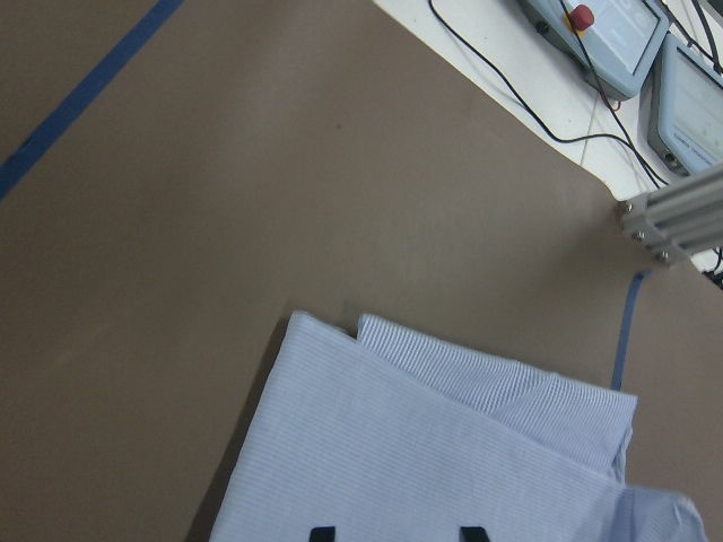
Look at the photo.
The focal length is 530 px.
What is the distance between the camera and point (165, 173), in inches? 11
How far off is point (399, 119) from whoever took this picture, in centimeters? 36
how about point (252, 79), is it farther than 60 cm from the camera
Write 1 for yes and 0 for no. 0
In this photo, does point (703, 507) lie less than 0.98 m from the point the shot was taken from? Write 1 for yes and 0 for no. 1
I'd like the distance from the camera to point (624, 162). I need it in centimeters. 67
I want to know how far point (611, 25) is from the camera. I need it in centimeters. 69
